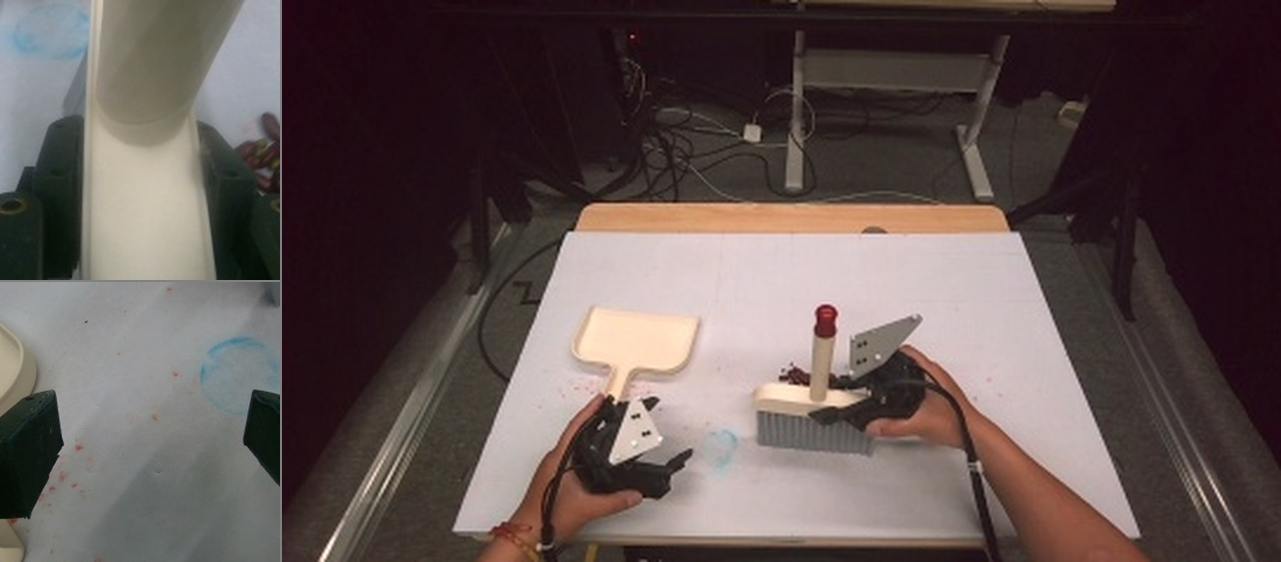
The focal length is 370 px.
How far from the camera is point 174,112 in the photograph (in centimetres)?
9.4

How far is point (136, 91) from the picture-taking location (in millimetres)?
85

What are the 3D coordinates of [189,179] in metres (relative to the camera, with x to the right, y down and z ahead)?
(0.011, 0.009, 0.088)

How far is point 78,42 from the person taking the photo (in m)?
0.214

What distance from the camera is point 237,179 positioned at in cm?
8.1

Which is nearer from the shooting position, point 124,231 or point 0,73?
point 124,231

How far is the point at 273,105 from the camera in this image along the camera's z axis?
0.649 ft

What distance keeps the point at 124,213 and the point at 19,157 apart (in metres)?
0.109

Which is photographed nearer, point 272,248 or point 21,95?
point 272,248

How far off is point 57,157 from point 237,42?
0.537 feet

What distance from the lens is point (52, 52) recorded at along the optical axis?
0.209 meters

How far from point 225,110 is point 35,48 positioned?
0.111 m

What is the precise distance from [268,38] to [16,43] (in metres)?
0.146

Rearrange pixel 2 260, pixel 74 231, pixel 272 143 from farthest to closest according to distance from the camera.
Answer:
pixel 272 143, pixel 74 231, pixel 2 260

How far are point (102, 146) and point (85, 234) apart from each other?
0.074 ft

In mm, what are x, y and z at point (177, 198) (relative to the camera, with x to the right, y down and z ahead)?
(8, 13, 85)

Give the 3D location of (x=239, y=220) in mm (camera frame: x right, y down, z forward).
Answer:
(21, 17, 83)

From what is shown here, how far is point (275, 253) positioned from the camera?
6.4 cm

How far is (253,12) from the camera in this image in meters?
0.232

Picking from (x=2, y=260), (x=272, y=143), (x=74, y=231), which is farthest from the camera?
(x=272, y=143)

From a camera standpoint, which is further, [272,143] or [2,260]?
[272,143]

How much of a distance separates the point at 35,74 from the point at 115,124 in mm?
122

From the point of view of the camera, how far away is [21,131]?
18.3cm
